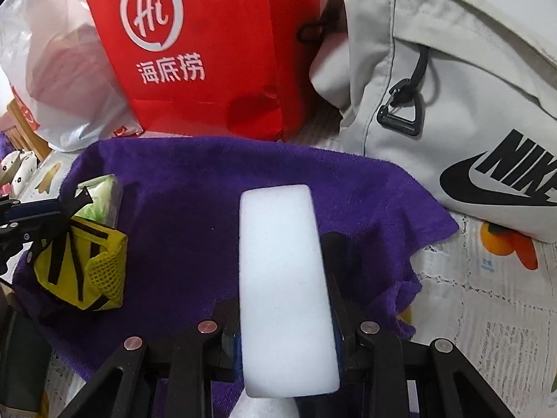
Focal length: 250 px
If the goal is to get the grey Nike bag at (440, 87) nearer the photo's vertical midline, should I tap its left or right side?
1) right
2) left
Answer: 1) right
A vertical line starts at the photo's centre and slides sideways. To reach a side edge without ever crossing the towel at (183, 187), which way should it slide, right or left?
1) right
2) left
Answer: 1) right
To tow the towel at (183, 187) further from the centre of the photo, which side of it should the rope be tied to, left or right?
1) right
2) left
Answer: 2) left
